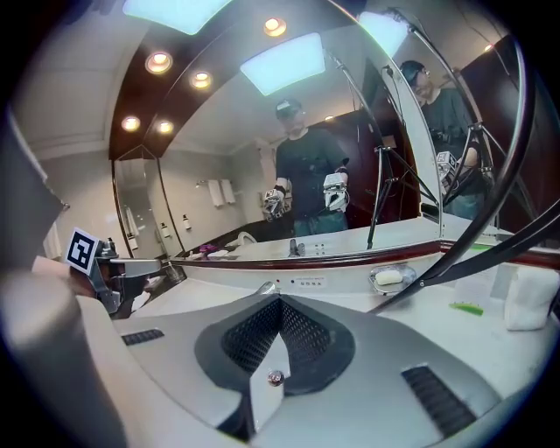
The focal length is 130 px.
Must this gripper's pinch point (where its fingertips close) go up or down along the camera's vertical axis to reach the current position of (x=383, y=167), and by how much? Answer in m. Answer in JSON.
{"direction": "up", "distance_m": 0.290}

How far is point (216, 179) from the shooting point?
5.583 ft

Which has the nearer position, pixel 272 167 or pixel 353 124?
pixel 353 124

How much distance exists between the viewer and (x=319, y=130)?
0.747m

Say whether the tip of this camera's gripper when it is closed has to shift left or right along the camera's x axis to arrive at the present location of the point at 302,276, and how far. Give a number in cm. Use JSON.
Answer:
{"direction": "right", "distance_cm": 6.9}

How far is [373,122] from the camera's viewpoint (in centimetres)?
40.0

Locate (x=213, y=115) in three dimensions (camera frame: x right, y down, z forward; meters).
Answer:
(-0.757, -1.249, 1.126)

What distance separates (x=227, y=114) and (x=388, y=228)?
188.8 centimetres

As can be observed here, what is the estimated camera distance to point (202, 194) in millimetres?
1496

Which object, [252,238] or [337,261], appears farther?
[252,238]

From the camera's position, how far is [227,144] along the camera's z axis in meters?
1.767

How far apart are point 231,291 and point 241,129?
1.936 meters

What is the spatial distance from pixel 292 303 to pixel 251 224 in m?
2.111

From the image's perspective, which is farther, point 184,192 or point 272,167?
point 272,167

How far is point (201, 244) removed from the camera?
1.431 meters

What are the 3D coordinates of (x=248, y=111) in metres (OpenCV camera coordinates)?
(-0.382, -1.353, 1.246)

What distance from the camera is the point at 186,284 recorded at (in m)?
0.663

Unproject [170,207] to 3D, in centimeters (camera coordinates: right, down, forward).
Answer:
(-117.6, -19.4, 114.9)

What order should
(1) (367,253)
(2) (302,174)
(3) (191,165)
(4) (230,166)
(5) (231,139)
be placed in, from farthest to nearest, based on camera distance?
(4) (230,166), (5) (231,139), (3) (191,165), (2) (302,174), (1) (367,253)

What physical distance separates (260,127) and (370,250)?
2013 mm

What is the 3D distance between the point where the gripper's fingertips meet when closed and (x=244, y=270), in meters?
0.391

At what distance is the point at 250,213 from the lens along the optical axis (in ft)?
6.892

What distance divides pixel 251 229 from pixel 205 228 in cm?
78.8

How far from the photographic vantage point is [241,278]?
0.492 metres

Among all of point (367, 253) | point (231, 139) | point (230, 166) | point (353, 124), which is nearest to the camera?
point (367, 253)

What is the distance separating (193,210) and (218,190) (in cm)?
43.8

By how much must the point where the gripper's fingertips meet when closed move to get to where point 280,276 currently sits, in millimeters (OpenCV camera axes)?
(4, 110, 301)
